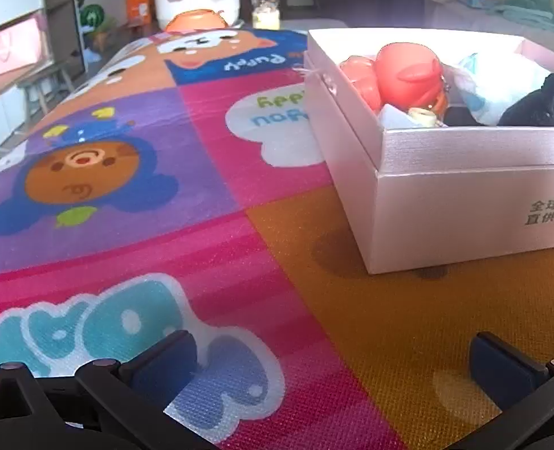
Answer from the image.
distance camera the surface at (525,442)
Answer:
The camera is 0.059 meters from the surface at (525,442).
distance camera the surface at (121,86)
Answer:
The camera is 0.380 meters from the surface at (121,86).
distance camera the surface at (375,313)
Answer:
The camera is 0.166 meters from the surface at (375,313).
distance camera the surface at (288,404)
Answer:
The camera is 0.137 meters from the surface at (288,404).
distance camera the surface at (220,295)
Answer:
The camera is 0.181 meters from the surface at (220,295).
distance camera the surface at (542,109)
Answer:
The camera is 0.173 meters from the surface at (542,109).
